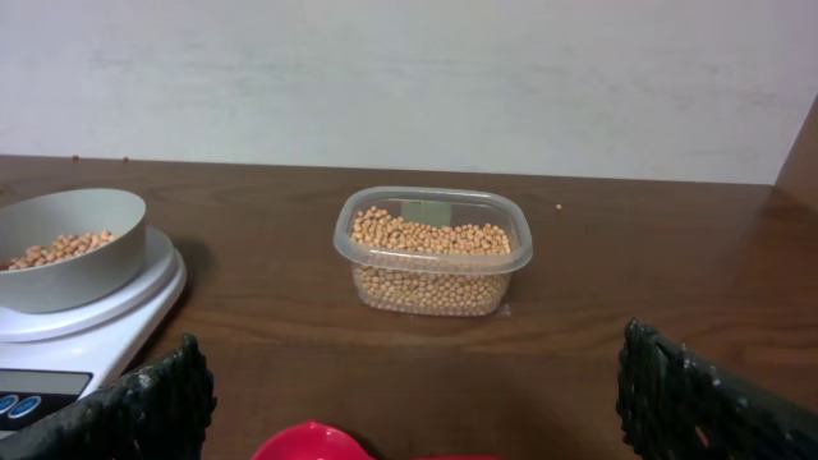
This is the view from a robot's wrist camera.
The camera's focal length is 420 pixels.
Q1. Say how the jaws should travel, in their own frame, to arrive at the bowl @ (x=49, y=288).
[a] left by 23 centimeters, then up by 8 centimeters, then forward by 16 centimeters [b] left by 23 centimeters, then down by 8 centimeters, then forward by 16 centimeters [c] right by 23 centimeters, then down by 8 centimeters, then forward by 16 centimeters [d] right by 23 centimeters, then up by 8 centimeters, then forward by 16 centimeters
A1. b

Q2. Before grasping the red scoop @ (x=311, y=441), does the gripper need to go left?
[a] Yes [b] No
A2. a

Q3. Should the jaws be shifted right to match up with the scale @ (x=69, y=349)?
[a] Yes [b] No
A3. b

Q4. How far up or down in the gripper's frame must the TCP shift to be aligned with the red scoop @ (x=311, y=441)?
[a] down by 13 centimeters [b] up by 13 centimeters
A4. a

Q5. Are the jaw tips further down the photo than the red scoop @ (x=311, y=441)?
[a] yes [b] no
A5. b

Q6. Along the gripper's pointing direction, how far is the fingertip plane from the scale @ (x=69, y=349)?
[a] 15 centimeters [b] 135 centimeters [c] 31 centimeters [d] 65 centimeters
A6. a

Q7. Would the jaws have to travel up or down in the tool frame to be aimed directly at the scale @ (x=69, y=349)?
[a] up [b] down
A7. b

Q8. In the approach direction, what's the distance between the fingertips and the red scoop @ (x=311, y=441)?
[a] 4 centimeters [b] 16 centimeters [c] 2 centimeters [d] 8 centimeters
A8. d

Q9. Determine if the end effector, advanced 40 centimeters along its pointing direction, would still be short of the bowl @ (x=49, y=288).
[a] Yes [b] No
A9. b

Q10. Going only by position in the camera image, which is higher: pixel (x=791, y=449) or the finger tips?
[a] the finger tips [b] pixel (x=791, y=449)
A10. a

